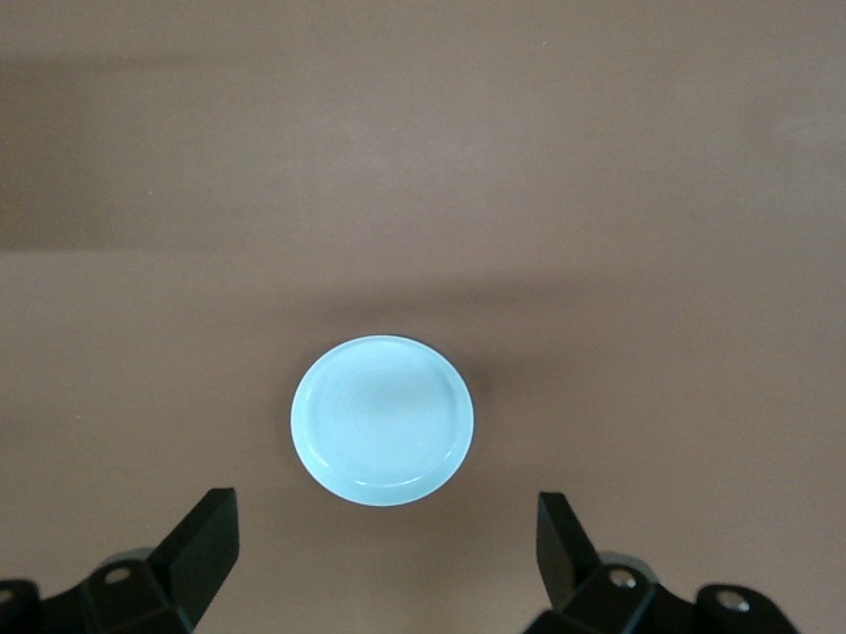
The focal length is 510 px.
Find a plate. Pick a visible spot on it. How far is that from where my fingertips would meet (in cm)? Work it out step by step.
Where the fingertips would meet: at (392, 505), depth ~ 16.4 cm
Plate: at (384, 406), depth ~ 52.5 cm
Forward = object depth - fingertip depth = 52.5 - 16.4 = 36.1 cm
Right of the fingertips ~ -3.3 cm
Down from the fingertips ~ 3.0 cm
Distance = sqrt(forward**2 + right**2 + down**2) = sqrt(36.1**2 + (-3.3)**2 + 3.0**2) = 36.4 cm
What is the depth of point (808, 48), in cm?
47.9
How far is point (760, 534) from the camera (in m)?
0.568
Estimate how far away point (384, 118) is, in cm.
47.7
